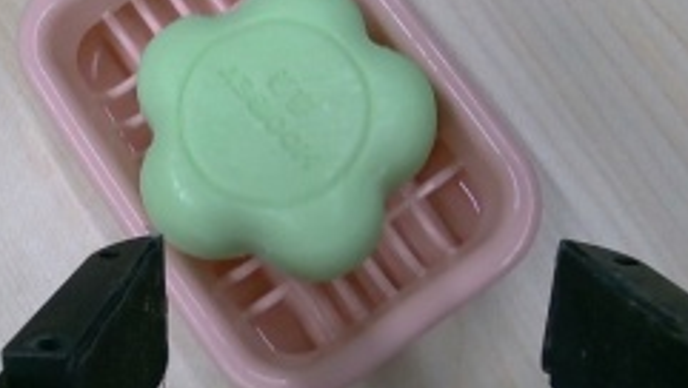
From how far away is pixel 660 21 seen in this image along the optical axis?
0.604 ft

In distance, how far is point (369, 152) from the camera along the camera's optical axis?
0.417 ft

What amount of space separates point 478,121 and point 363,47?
31 millimetres

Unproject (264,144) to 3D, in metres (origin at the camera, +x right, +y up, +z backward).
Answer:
(-0.016, 0.010, -0.125)

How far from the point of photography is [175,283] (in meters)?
0.14

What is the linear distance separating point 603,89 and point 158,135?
12.4cm

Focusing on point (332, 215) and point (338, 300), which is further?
point (338, 300)

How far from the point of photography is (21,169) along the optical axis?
17.4cm

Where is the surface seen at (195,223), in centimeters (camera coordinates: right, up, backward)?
(-3.1, -0.6, -12.5)

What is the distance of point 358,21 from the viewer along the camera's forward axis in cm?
13.8

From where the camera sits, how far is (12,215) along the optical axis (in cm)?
17.2

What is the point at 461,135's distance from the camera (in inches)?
5.81

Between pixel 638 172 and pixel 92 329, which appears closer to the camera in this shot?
pixel 92 329

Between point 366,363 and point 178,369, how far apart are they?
0.06 metres

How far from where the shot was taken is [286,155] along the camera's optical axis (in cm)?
12.5

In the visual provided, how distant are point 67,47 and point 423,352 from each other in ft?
0.40

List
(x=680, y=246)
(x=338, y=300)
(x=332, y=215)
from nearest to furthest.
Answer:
(x=332, y=215)
(x=338, y=300)
(x=680, y=246)

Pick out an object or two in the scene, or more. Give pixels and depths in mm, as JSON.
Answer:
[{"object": "pink slatted soap dish", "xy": [492, 184], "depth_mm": 146}, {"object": "green flower-shaped soap", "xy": [289, 124], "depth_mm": 126}]
